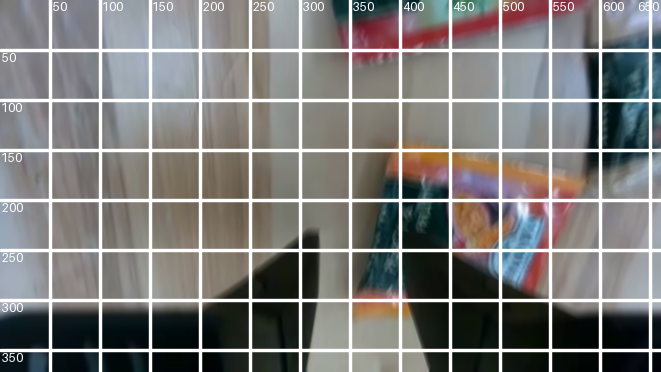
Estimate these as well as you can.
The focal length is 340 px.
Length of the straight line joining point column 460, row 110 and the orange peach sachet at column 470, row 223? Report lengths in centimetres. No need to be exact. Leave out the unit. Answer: 4
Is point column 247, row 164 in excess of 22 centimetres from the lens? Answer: no
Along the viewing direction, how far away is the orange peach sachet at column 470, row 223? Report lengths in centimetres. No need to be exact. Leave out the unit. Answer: 12
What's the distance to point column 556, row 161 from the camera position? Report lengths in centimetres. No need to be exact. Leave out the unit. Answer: 12
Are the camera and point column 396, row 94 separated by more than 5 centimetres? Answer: yes
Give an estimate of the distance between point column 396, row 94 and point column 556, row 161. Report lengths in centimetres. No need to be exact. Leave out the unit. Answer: 7
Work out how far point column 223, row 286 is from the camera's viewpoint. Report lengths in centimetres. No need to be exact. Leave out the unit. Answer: 11
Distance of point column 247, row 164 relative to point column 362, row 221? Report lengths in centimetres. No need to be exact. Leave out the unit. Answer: 4
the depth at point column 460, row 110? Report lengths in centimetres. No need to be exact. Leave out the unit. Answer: 11
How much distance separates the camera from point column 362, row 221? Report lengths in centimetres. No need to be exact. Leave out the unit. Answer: 11
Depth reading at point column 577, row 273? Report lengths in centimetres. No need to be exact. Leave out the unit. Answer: 14
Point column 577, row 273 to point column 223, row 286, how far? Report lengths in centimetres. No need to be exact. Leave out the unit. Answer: 14
